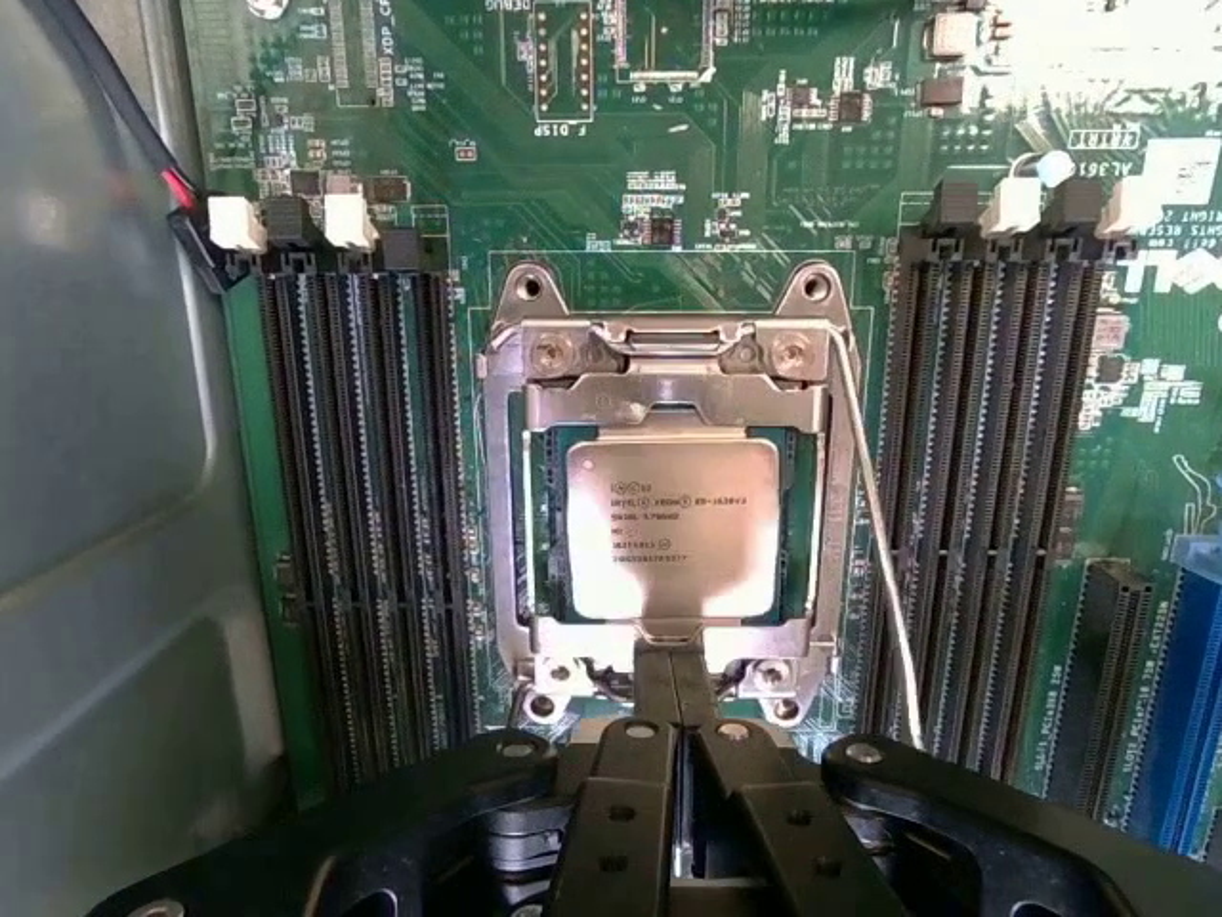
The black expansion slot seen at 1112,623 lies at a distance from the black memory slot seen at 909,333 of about 7.6 cm.
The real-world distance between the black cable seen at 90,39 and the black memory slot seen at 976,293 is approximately 15.6 cm.
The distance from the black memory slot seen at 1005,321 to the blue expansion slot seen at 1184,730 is 10.2 cm.
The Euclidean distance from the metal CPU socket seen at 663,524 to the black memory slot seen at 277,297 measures 8.9 cm.
